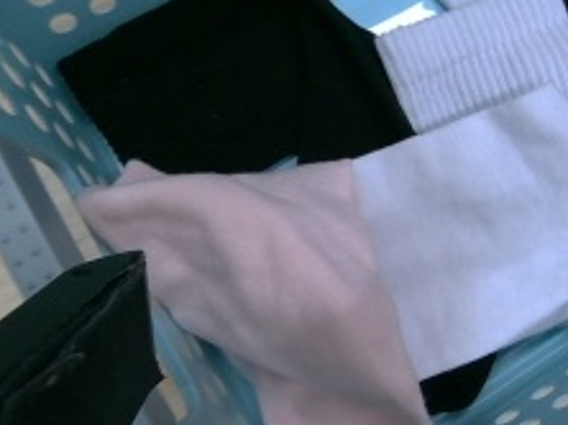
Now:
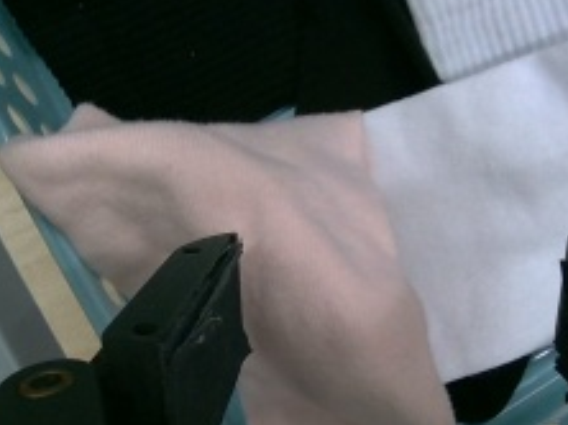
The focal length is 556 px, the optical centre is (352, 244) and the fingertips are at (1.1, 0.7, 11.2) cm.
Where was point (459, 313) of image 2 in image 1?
[435, 320]
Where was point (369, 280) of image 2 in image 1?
[355, 288]
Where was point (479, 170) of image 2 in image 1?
[447, 203]
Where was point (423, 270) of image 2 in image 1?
[404, 284]
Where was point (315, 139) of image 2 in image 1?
[314, 182]
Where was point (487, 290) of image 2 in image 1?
[457, 300]
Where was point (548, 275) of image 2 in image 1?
[508, 287]
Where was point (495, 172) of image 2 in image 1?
[460, 204]
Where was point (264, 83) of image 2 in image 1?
[272, 138]
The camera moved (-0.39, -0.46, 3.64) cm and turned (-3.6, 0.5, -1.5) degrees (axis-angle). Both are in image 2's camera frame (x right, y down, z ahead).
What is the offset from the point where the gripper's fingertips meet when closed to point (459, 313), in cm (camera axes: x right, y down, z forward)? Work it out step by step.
In image 1: (435, 320)
Lens distortion: small
Without the rotation = (435, 320) rotated by (3.6, -0.5, 1.5) degrees = (428, 287)
Parallax in x = 428 − 459 = -31 px
Pixels from centre = 428 − 352 = 76 px
Depth = (focal length × move right − pixels from centre × move ahead) / parallax = (556 × (-0.39) − 76 × 3.64) / (-31) = (-216.84 − 276.64) / (-31) = -493.48 / (-31) = 15.9 cm
Right of the camera = (x − centre x) × depth / focal length = (459 − 352) × 15.9 / 556 = 3.1 cm
Down from the camera = (y − centre y) × depth / focal length = (313 − 244) × 15.9 / 556 = 2.0 cm
Offset = (right, down, depth) − fingertips = (3.1, 2.0, 15.9) − (1.1, 0.7, 11.2) = (2.0, 1.3, 4.7) cm
Between the fingers? no
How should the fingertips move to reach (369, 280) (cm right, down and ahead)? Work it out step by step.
In image 1: (355, 288)
Lens distortion: small
Without the rotation = (355, 288) rotated by (3.6, -0.5, 1.5) degrees = (349, 253)
Parallax in y = 253 − 280 = -27 px
Pixels from centre = 253 − 244 = 9 px
Depth = (focal length × move down − pixels from centre × move ahead) / parallax = (556 × (-0.46) − 9 × 3.64) / (-27) = (-255.76 − 32.76) / (-27) = -288.52 / (-27) = 10.7 cm
Right of the camera = (x − centre x) × depth / focal length = (369 − 352) × 10.7 / 556 = 0.3 cm
Down from the camera = (y − centre y) × depth / focal length = (280 − 244) × 10.7 / 556 = 0.7 cm
Offset = (right, down, depth) − fingertips = (0.3, 0.7, 10.7) − (1.1, 0.7, 11.2) = (-0.8, 0.0, -0.5) cm
Between the fingers? yes
